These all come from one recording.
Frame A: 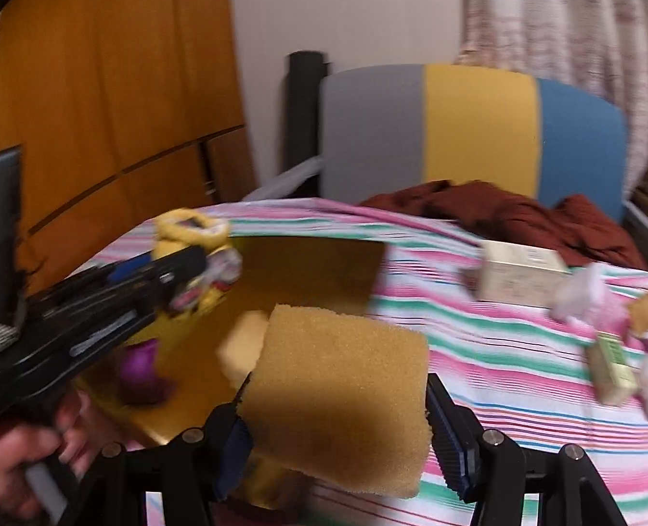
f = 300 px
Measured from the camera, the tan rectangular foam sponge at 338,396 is 87 millimeters away.
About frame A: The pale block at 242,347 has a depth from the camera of 209 millimeters.
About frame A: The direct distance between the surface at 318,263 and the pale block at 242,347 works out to 180 millimeters.
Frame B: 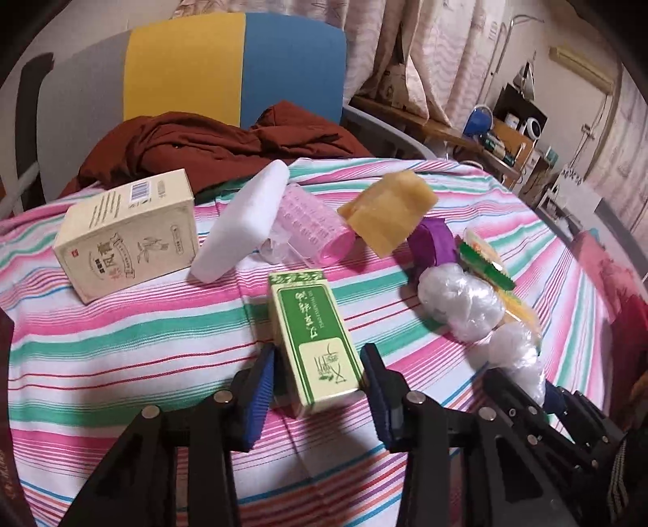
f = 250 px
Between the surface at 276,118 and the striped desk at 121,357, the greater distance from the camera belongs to the surface at 276,118.
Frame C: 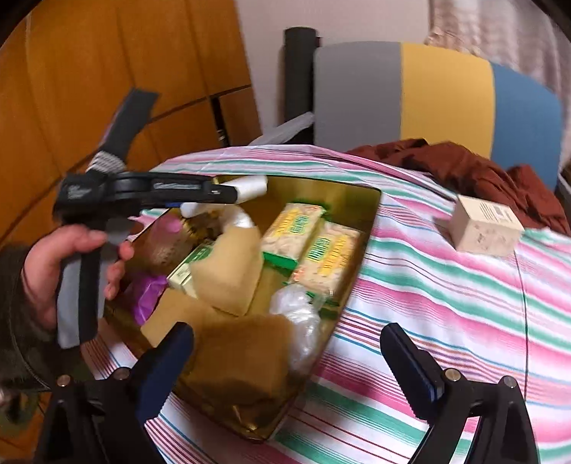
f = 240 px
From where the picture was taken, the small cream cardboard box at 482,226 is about 199 millimeters away.
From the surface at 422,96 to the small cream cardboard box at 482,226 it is 746 millimeters.
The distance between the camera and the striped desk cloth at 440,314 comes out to 179 millimeters.
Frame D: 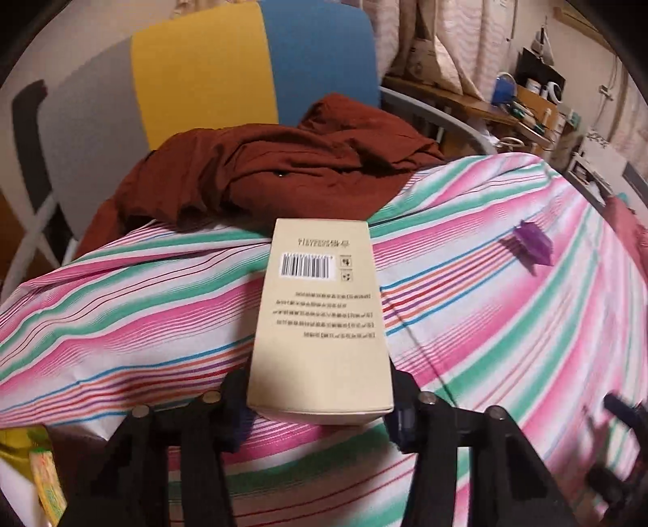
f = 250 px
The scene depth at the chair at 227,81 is 472 millimeters.
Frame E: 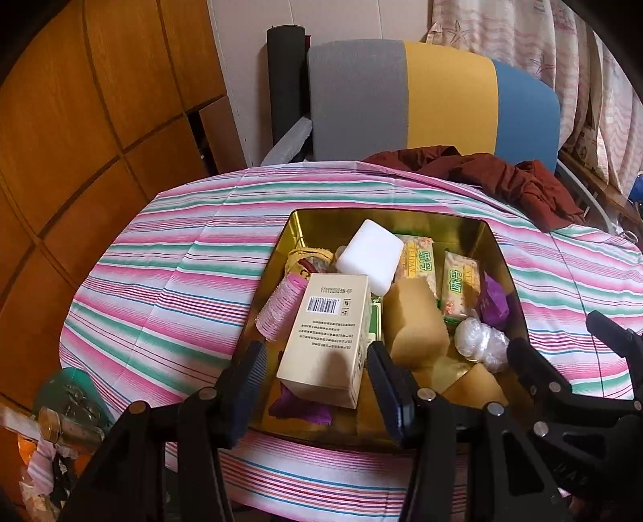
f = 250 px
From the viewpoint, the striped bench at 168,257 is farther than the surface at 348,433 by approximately 202 millimeters.
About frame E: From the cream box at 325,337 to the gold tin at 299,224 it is 216 millimeters.
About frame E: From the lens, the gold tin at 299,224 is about 345 millimeters away.
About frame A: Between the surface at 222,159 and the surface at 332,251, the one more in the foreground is the surface at 332,251.
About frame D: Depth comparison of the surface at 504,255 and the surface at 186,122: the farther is the surface at 186,122.
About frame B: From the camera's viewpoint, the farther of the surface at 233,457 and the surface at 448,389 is the surface at 448,389.
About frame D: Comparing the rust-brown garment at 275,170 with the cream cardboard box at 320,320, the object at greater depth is the rust-brown garment.
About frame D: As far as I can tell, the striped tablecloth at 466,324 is 152 millimeters from the camera.
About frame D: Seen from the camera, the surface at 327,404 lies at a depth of 74 millimeters.
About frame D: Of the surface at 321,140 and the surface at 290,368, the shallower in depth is the surface at 290,368.
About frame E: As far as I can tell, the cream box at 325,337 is 168 millimeters from the camera.
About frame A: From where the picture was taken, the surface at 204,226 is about 189 millimeters away.
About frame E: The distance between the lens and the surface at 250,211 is 439 millimeters.
